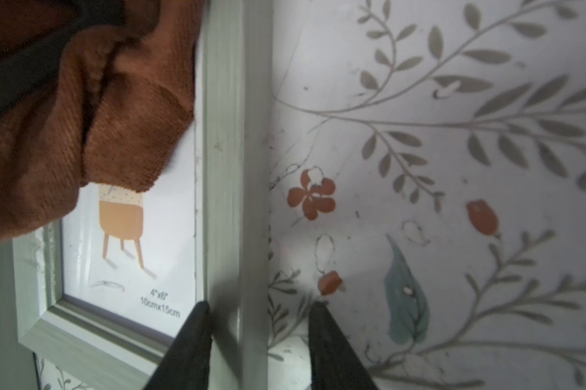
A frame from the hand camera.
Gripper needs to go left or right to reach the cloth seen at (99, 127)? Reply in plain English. Horizontally, the cloth seen at (99, 127) is offset from the gripper to the left.
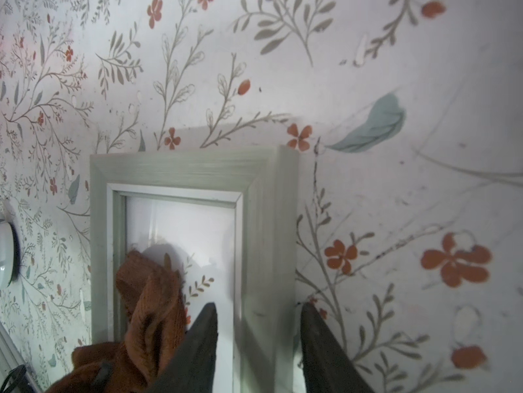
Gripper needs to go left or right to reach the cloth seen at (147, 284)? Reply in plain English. Horizontally, the cloth seen at (147, 284) is offset from the gripper to the left.
